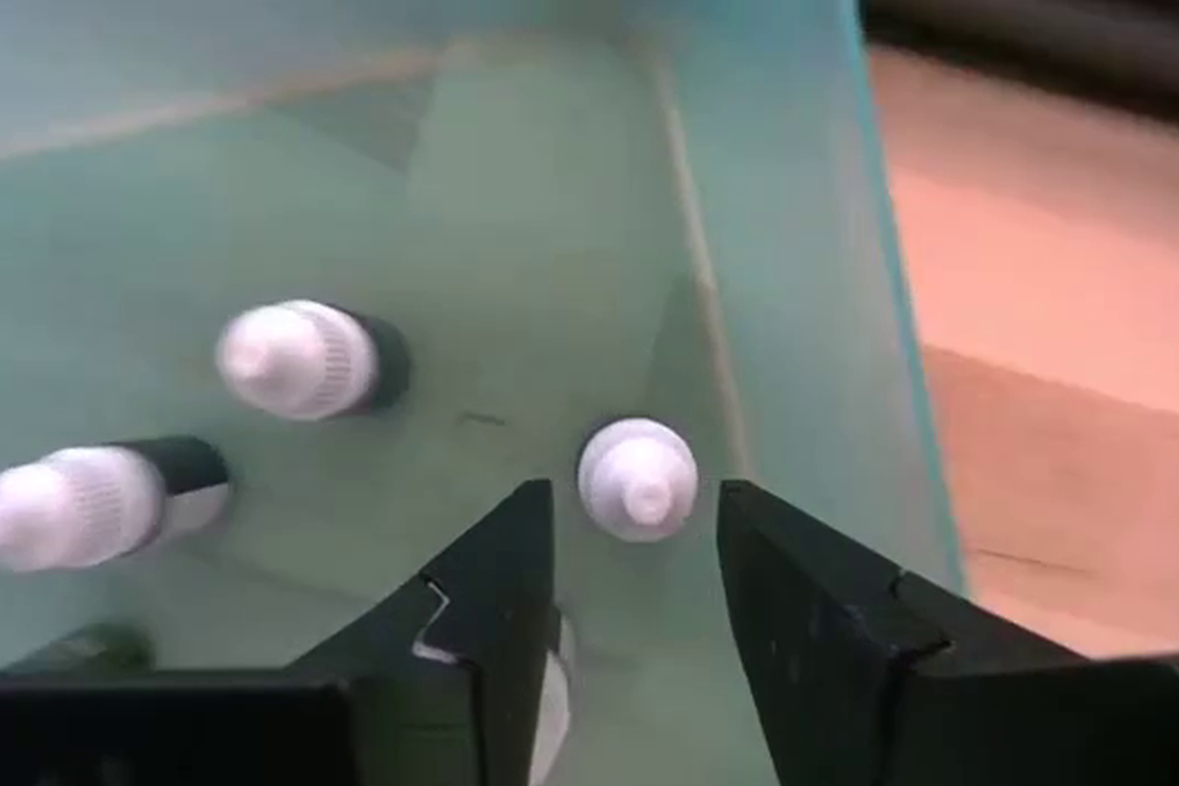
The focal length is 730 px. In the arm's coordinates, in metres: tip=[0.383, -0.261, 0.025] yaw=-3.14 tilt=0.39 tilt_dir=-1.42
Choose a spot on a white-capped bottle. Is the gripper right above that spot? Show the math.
White-capped bottle: at (635, 476)
Going straight down, the gripper lands at: (652, 518)
Error right in the picture ≈ -0.002 m
Error up in the picture ≈ 0.008 m
Picture right, in the arm's axes = (cos(yaw), sin(yaw)) = (cos(-3.14), sin(-3.14)) = (-1.000, -0.002)
Picture up, in the arm's axes = (-sin(yaw), cos(yaw)) = (0.002, -1.000)
Move = error right × picture right + error up × picture up = -0.002 × (-1.000, -0.002) + 0.008 × (0.002, -1.000) = (0.002, -0.008) m
Goal = tip + move = (0.383, -0.261) + (0.002, -0.008) = (0.385, -0.269) m
Distance to move = √(0.002² + (-0.008)²) = 0.008 m
Lined up (within 0.02 m)? 0.008 < 0.02, so yes
